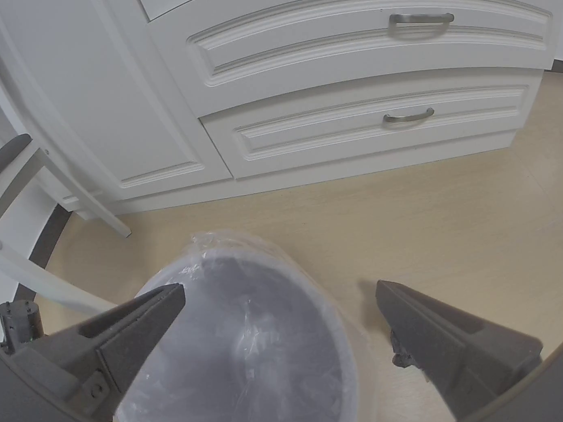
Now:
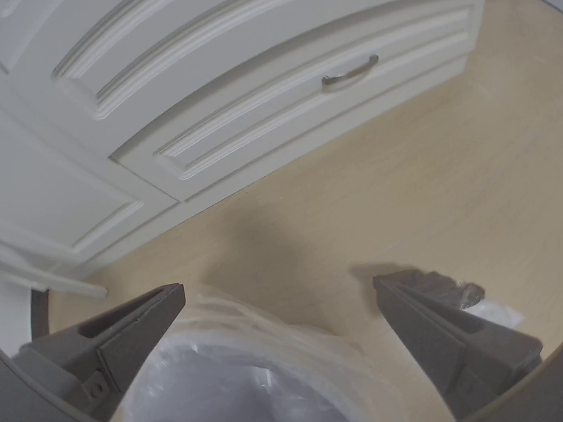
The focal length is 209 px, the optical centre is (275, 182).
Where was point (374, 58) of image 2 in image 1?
[431, 112]
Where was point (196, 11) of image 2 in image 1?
[310, 36]
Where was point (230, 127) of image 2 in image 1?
[300, 130]
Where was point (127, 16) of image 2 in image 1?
[261, 21]
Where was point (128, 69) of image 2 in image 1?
[246, 58]
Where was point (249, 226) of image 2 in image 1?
[284, 219]
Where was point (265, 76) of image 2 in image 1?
[341, 100]
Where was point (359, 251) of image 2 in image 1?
[371, 269]
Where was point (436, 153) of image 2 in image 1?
[463, 209]
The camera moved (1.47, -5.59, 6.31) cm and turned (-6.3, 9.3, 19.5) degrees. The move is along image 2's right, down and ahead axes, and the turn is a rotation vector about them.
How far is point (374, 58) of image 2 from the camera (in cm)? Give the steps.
Match in image 1: (431, 112)
Lens distortion: too large to triangulate
Depth by eye ≈ 30.1 cm
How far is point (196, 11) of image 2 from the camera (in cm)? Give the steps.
Match in image 1: (310, 36)
Lens distortion: too large to triangulate
Depth by eye ≈ 17.3 cm
